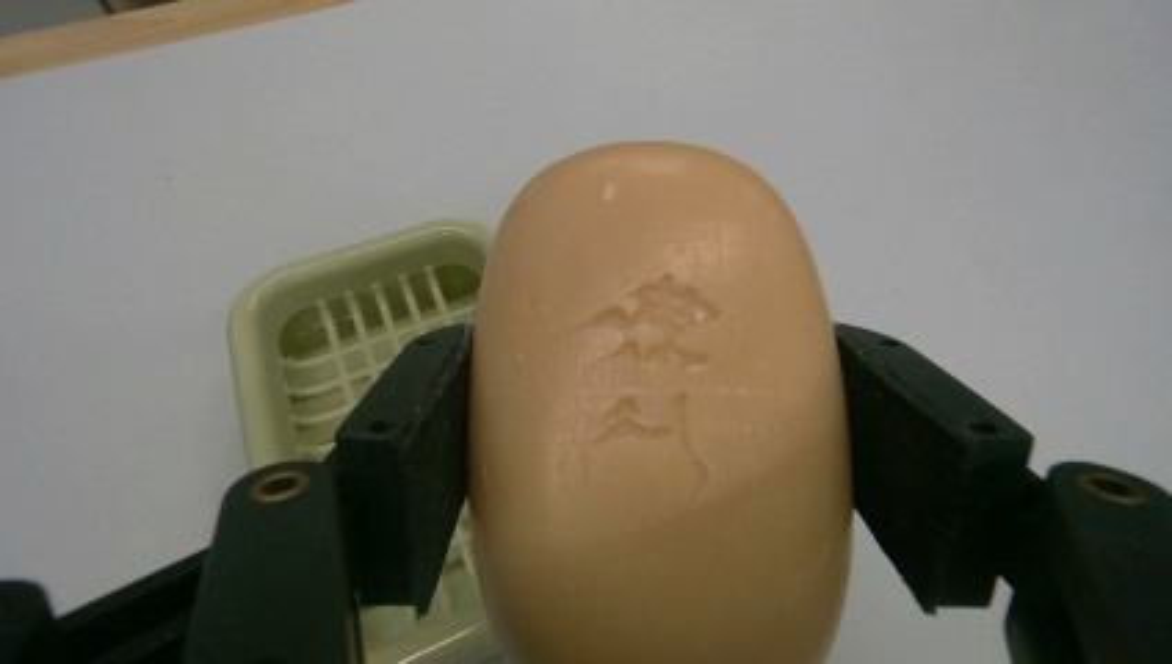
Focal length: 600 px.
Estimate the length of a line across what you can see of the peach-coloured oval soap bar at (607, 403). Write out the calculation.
True size ≈ 5.0 cm
Edges: (471, 403), (841, 403)
Size in the image = 841 - 471 = 370 px
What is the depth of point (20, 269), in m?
0.214
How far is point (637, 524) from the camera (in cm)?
6.9
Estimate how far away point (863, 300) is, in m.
0.226
